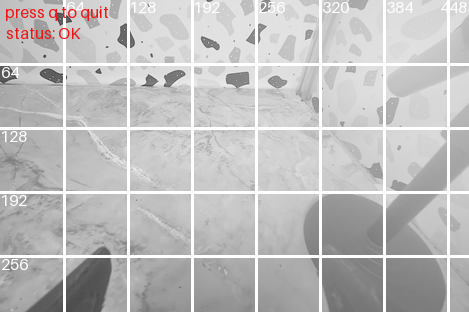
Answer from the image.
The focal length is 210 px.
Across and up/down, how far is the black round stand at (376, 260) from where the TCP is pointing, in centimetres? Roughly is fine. right 14 centimetres / down 8 centimetres
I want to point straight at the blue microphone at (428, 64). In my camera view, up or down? up
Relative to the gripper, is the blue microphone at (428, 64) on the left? no
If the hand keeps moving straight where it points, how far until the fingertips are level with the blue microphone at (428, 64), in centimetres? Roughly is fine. roughly 9 centimetres
